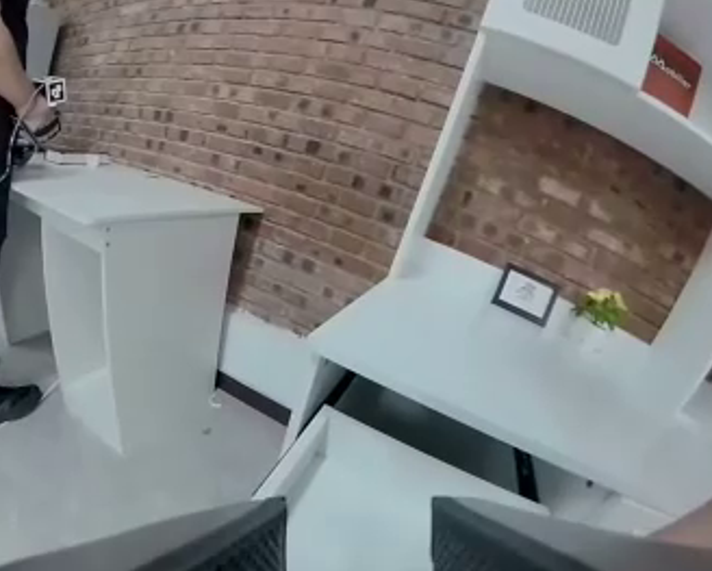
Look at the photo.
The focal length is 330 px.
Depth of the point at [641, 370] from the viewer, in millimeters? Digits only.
711

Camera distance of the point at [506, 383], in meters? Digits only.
0.390

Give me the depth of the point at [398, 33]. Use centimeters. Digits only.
84.2

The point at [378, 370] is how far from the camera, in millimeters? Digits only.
325

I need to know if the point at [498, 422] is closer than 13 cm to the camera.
no

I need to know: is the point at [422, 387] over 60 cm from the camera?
no

